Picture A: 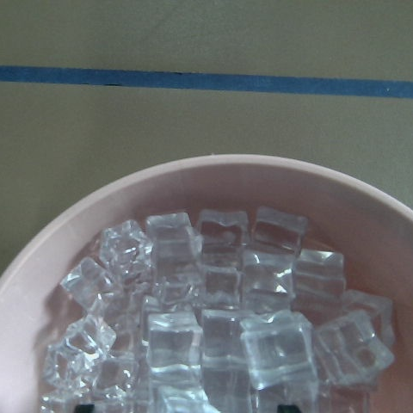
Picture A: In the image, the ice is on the right.
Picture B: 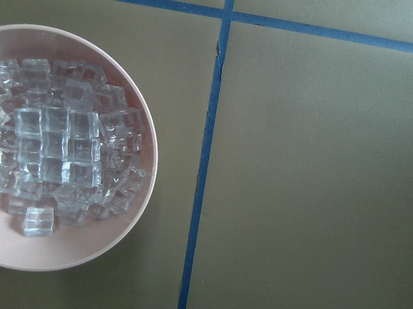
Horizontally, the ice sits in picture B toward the left.
